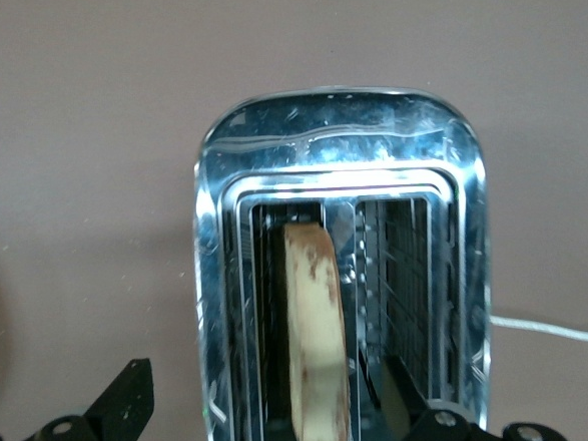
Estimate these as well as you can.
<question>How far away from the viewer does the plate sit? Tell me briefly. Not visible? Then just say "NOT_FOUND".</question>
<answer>NOT_FOUND</answer>
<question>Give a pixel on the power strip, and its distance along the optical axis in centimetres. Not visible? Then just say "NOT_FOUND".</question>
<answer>NOT_FOUND</answer>
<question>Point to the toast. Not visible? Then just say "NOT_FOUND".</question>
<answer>(x=318, y=343)</answer>
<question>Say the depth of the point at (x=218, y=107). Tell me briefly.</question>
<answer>It's roughly 36.7cm from the lens.</answer>
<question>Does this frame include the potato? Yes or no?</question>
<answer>No</answer>
